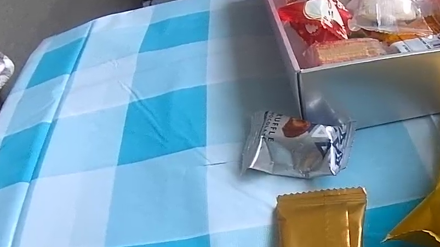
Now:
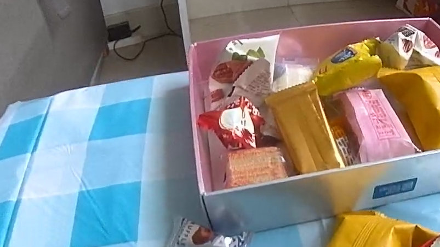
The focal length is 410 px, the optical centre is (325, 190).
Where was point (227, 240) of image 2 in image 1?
[329, 130]
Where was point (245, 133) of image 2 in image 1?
[334, 23]
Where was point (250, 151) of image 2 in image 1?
[341, 42]
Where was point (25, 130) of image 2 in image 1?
[62, 54]
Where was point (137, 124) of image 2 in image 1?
[196, 34]
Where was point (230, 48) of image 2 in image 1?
out of view
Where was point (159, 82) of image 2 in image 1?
out of view
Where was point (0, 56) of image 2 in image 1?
out of view
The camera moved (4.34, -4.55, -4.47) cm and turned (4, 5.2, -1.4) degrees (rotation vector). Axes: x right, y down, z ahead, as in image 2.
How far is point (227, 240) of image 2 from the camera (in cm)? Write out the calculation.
Same point in image 1: (329, 130)
Lens distortion: small
With the camera's turn undone = (329, 130) rotated by (-4, -5.2, 1.4) degrees = (293, 159)
Parallax in y = 159 - 240 = -81 px
Pixels from centre = 159 - 190 = -31 px
Depth = (focal length * move down - pixels from centre * move ahead) / parallax = (410 * (-4.55) - (-31) * (-4.47)) / (-81) = (-1865.5 - 138.57) / (-81) = -2004.07 / (-81) = 24.7 cm
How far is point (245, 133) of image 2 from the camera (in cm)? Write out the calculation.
Same point in image 1: (334, 23)
Lens distortion: too large to triangulate
Depth by eye: about 29.1 cm
